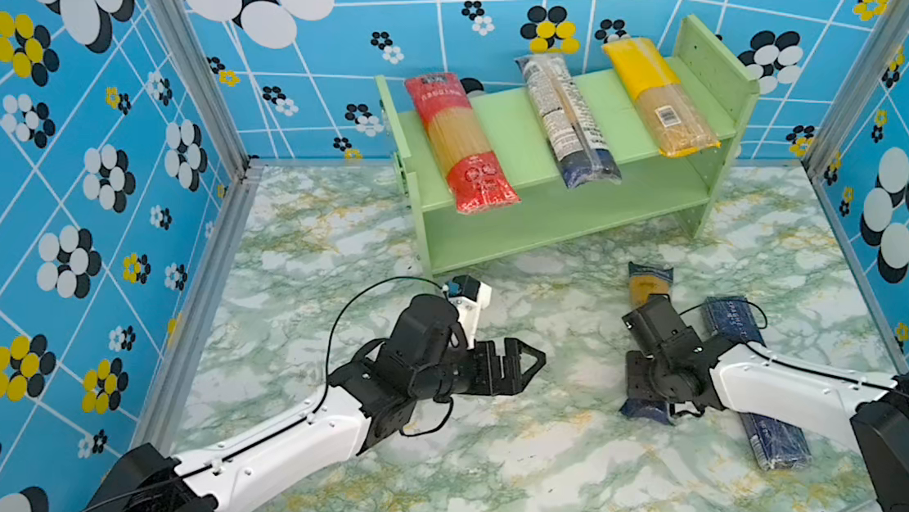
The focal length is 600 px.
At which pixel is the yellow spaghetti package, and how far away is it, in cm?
(680, 129), 84.5 cm
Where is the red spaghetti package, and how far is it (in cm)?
(476, 179), 76.9 cm
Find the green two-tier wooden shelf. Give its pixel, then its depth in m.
(664, 197), 0.991 m
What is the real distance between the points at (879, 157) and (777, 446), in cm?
56.5
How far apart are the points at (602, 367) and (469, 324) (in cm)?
30.6
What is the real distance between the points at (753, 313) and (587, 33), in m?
0.547
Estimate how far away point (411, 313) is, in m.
0.646
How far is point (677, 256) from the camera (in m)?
1.082
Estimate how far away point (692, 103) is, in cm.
88.2
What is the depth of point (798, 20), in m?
1.013
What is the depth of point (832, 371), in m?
0.546
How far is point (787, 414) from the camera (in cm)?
57.1
